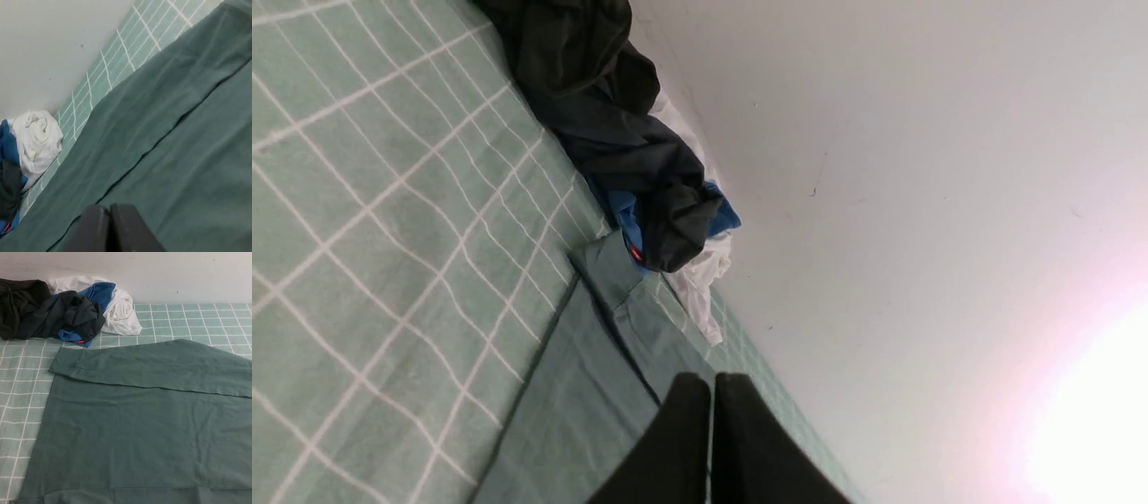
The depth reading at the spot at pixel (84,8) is 74 cm.
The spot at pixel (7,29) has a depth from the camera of 73 cm.
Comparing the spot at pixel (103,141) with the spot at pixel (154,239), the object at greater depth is the spot at pixel (103,141).
